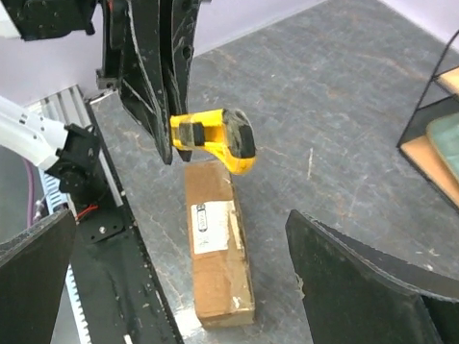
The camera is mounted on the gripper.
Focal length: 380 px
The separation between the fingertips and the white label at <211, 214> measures 39.2 cm.
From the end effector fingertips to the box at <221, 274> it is 35.9 cm.
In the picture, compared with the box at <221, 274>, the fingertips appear higher.
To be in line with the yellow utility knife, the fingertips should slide 2.2 cm to the right.
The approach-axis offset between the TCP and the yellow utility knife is 6.1 cm.
